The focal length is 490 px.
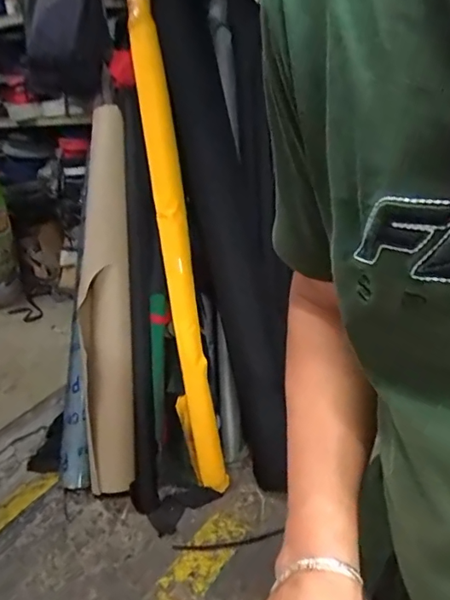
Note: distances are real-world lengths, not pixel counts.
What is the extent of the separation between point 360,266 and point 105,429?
5.154 feet

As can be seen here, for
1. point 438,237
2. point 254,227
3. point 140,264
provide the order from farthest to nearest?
1. point 254,227
2. point 140,264
3. point 438,237

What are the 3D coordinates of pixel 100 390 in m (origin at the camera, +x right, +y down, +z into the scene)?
(-0.430, 0.315, 1.697)

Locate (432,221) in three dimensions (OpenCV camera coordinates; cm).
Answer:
(9.6, -3.6, 22.8)

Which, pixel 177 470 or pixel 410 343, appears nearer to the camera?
pixel 410 343

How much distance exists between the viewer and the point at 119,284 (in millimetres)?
1651

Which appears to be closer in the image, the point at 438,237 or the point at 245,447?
the point at 438,237

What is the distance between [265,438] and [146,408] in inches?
17.19

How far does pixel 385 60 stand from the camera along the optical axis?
22.6cm

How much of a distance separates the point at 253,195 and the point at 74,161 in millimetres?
874

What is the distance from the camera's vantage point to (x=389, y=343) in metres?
0.28

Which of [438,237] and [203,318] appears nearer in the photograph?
[438,237]

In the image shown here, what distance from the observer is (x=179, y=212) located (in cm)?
162.2

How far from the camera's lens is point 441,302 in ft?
0.81

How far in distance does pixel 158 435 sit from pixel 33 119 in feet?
4.56

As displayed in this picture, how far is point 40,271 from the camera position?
2470 millimetres

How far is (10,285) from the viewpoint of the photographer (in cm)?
243.7

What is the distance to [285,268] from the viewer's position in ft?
6.25

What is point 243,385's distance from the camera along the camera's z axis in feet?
5.79

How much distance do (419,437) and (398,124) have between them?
6.53 inches

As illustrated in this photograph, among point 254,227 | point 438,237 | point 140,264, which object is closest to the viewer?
point 438,237

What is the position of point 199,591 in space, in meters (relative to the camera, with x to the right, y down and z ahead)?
(-0.067, 0.768, 1.286)

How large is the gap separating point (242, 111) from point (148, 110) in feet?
1.09
